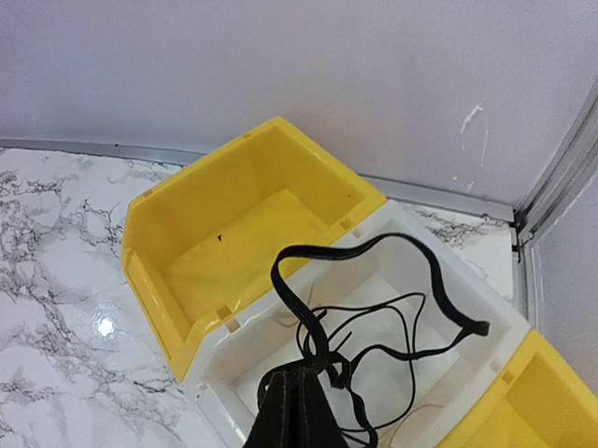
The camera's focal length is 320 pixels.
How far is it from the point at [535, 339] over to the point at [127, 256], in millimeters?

286 mm or so.

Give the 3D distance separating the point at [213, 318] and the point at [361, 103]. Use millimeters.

It comes to 209 mm.

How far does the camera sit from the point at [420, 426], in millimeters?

The depth is 135 mm.

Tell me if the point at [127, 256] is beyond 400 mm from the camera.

no

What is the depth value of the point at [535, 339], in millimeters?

Roughly 137 mm from the viewpoint.

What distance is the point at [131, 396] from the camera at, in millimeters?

Looks like 210 mm.

